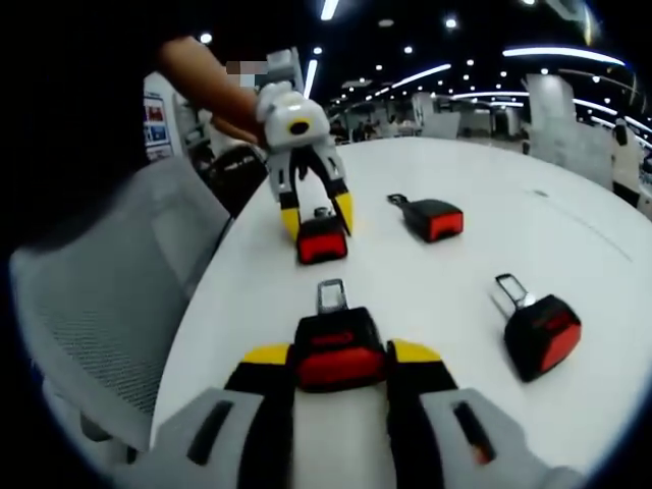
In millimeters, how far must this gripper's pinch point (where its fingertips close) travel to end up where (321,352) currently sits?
28

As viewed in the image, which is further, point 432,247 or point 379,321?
point 432,247

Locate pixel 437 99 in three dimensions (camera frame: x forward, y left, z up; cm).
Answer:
(440.3, -287.6, 418.9)

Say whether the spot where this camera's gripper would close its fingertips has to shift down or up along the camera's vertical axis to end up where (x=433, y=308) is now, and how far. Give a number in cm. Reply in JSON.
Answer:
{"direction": "up", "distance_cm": 1.9}

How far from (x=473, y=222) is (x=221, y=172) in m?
1.323

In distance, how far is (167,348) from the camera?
15.5cm

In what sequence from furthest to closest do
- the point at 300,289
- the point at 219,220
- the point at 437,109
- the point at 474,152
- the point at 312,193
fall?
the point at 437,109 > the point at 474,152 > the point at 312,193 > the point at 219,220 > the point at 300,289

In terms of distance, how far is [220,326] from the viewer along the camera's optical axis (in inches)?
6.34

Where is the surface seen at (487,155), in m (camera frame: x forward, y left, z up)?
(0.634, -0.609, 0.374)

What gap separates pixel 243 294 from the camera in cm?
19.5

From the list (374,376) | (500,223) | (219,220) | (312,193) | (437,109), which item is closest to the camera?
(374,376)

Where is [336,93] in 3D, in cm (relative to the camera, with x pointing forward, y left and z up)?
(503.8, -6.0, 452.5)

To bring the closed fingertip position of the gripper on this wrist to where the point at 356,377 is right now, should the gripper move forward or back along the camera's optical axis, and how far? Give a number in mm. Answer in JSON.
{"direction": "back", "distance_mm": 29}

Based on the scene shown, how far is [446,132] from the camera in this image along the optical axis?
124.4 centimetres

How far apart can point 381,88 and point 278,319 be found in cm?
677.8

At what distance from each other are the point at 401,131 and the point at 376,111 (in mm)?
1148

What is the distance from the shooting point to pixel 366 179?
47.9 centimetres

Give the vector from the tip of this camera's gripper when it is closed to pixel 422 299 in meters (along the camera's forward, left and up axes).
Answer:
(0.024, -0.062, 0.024)

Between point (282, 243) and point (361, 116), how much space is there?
6.418 meters

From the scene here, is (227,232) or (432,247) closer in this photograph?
(432,247)

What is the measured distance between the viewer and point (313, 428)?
8.3cm

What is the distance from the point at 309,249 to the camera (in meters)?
0.210

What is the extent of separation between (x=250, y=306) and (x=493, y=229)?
0.916 feet

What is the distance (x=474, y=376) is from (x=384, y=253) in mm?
145

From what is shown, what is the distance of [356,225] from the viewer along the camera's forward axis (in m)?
0.277

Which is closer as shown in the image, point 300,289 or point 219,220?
point 300,289

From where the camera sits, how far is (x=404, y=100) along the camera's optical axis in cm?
484.4
